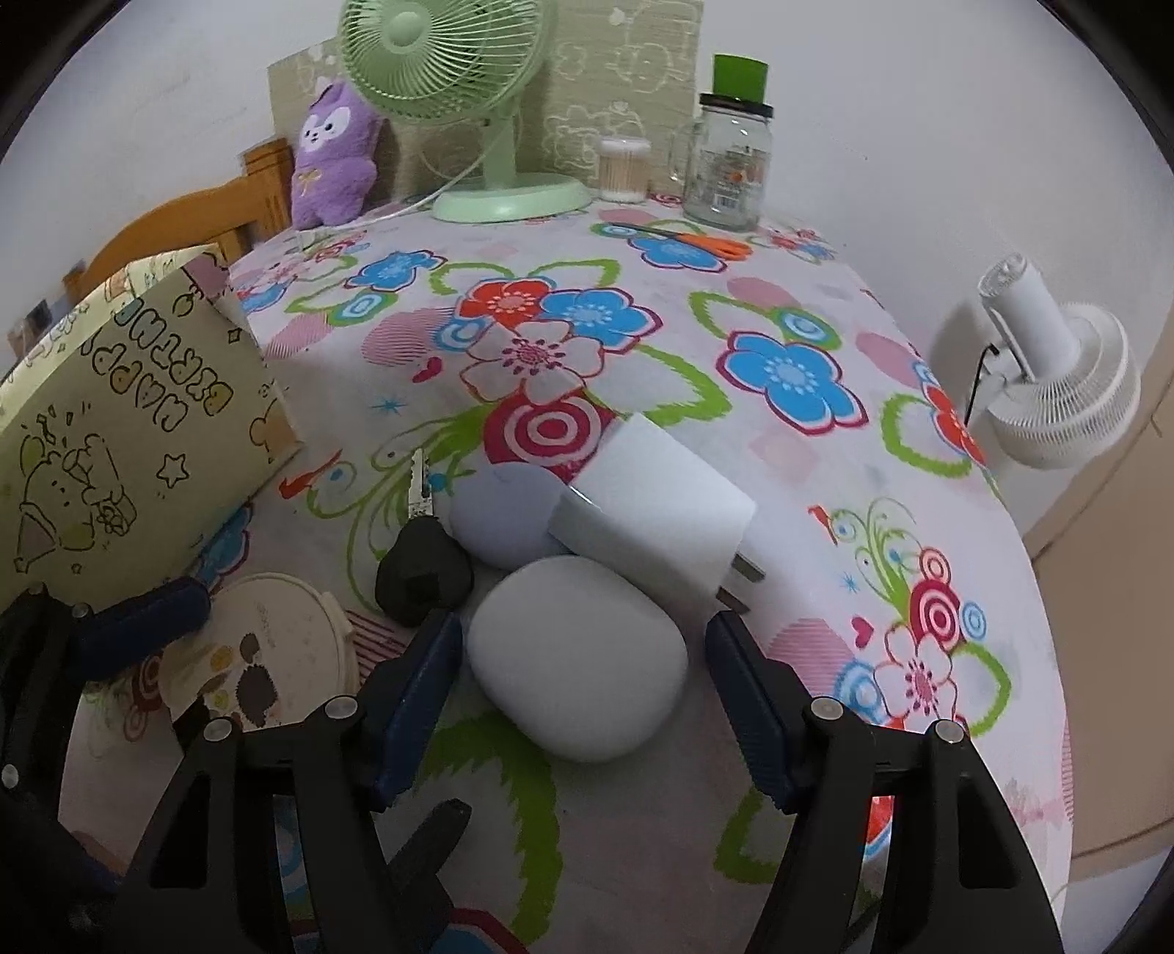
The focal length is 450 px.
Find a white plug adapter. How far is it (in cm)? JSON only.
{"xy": [650, 511], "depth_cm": 11.2}
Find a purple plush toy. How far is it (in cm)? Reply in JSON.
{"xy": [332, 166], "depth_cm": 36.4}
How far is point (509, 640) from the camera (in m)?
0.10
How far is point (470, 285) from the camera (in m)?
0.26
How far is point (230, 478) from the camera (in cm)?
13.6
